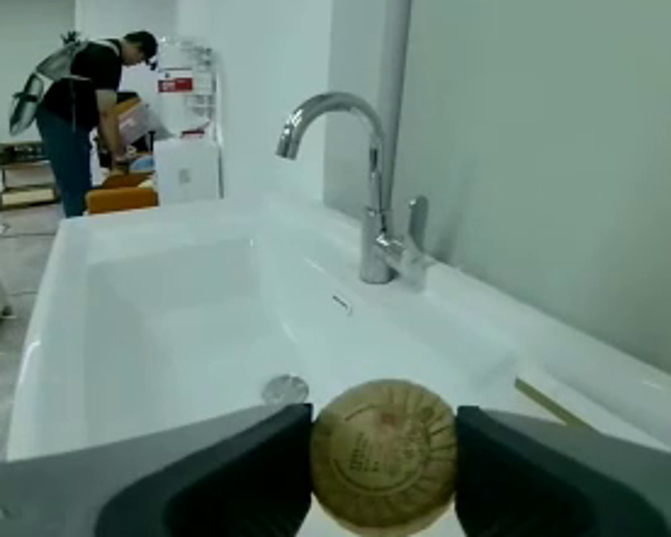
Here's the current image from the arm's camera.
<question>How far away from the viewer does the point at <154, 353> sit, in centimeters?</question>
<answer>56.6 cm</answer>
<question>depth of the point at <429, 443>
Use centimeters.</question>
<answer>9.6 cm</answer>
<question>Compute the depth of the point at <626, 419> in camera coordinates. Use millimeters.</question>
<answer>260 mm</answer>
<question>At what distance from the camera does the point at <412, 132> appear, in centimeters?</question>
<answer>68.7 cm</answer>
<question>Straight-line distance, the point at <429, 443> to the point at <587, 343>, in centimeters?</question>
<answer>32.4 cm</answer>
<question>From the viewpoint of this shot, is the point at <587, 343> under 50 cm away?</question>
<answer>Yes</answer>
